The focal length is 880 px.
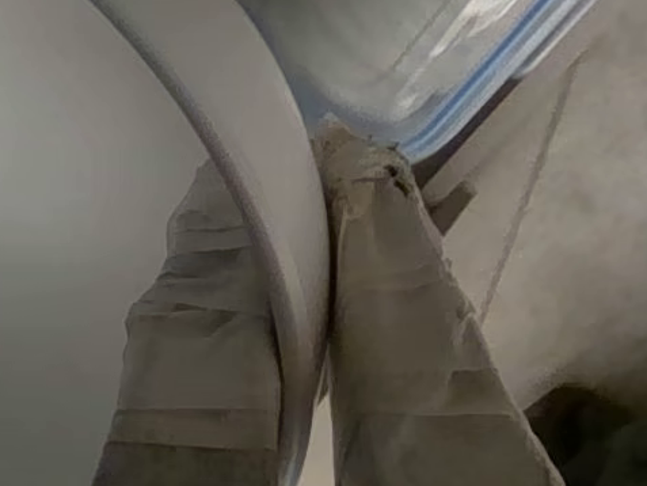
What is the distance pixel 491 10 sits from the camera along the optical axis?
35.2 cm

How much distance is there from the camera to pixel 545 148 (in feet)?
2.207

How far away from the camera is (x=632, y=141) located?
25.52 inches

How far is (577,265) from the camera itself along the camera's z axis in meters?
0.697

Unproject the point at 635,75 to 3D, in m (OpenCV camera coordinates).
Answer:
(0.216, -0.118, 0.631)

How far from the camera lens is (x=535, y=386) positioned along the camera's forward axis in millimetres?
744

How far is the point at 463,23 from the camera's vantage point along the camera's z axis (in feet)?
1.177

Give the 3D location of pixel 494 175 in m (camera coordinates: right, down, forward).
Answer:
(0.131, -0.053, 0.694)

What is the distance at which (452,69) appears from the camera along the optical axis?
0.368 m

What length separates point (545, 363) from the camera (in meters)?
0.735

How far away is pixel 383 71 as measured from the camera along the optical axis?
38.2cm

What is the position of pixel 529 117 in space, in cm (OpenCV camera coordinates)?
(15.3, -9.5, 66.9)
